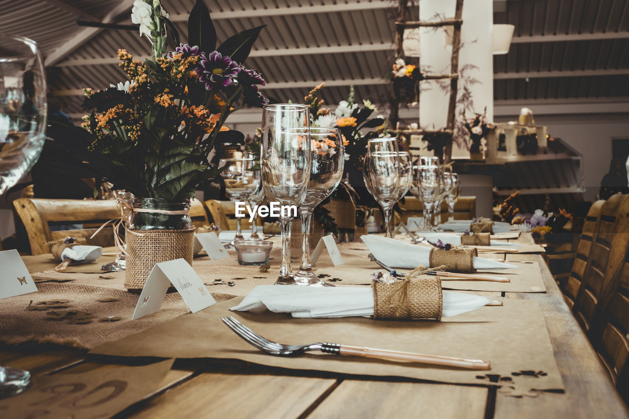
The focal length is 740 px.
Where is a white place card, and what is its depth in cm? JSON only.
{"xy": [179, 282], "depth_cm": 69.3}
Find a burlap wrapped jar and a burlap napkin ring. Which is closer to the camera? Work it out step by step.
Burlap wrapped jar: pixel (157, 237), depth ~ 83.1 cm
Burlap napkin ring: pixel (409, 297), depth ~ 65.3 cm
Depths: 65.3 < 83.1
Answer: burlap napkin ring
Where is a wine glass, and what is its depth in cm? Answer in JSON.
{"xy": [286, 167], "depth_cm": 76.0}
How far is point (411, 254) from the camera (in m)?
1.002
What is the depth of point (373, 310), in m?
0.659
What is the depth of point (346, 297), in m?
0.666
